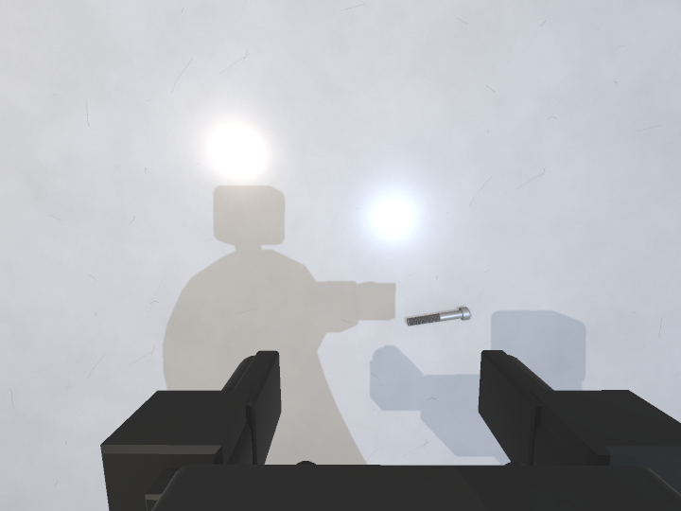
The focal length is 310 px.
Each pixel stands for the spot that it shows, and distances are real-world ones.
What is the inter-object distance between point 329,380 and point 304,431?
0.046 metres

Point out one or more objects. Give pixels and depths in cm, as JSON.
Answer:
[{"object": "bolt", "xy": [440, 317], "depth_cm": 22.5}]

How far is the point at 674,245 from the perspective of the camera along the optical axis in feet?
0.746

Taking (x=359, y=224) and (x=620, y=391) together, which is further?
(x=359, y=224)

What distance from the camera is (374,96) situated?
8.41 inches

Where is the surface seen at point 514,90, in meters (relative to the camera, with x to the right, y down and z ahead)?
(0.119, -0.113, 0.214)

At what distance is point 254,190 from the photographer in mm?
221

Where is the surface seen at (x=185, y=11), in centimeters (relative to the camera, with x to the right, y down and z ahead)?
(-10.2, -16.1, 20.7)

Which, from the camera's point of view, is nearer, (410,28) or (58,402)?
(410,28)

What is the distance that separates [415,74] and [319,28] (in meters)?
0.071

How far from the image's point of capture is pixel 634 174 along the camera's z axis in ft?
0.726

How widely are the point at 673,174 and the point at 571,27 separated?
12.6 cm

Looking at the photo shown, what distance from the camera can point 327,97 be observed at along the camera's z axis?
0.214m

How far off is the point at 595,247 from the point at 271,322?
24.3 cm

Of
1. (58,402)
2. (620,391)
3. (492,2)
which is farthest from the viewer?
(58,402)

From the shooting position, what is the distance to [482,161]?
0.720 feet

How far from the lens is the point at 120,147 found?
216mm

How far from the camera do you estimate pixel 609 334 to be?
0.771 feet
